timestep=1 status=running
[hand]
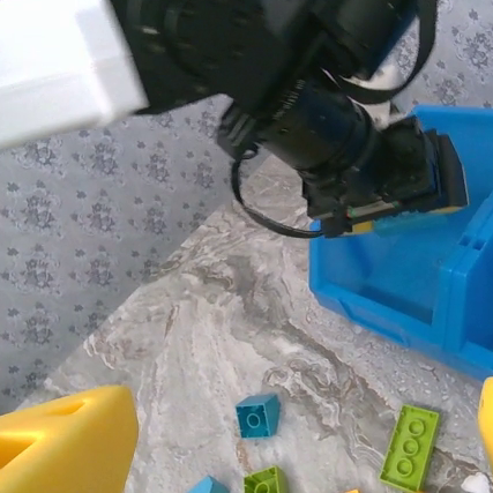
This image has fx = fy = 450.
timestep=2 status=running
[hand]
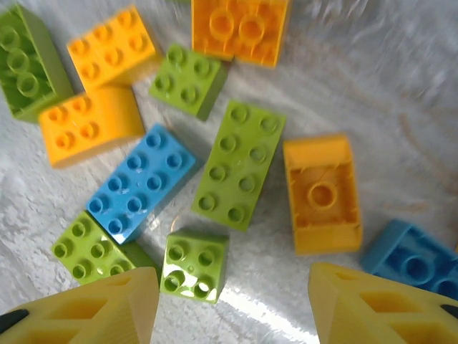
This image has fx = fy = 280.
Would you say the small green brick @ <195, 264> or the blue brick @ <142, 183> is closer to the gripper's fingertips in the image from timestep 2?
small green brick
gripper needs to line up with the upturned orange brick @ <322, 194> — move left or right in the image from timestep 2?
right
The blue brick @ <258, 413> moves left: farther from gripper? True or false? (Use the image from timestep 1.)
true
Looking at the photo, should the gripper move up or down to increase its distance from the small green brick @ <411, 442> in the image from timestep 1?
up
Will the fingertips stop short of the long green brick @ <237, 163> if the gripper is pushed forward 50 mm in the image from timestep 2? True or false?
true
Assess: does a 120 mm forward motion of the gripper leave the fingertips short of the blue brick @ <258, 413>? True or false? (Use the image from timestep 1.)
true
